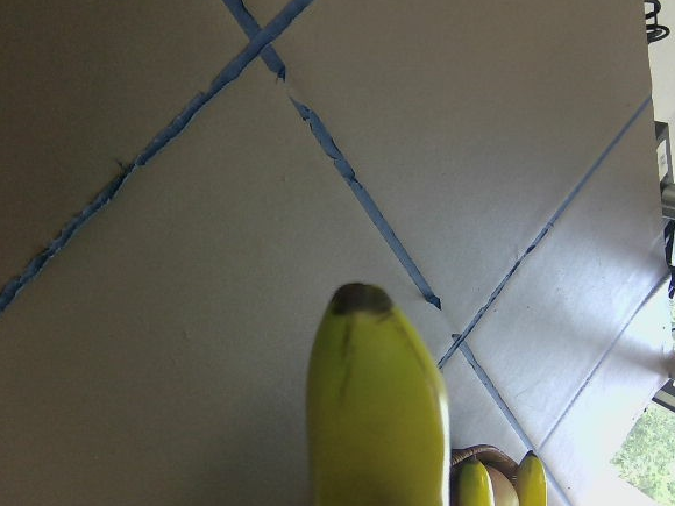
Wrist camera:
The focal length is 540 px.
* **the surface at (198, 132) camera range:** 31.8cm
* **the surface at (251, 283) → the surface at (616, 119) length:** 49.9cm
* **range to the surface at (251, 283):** 38.4cm
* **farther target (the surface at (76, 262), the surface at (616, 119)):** the surface at (616, 119)
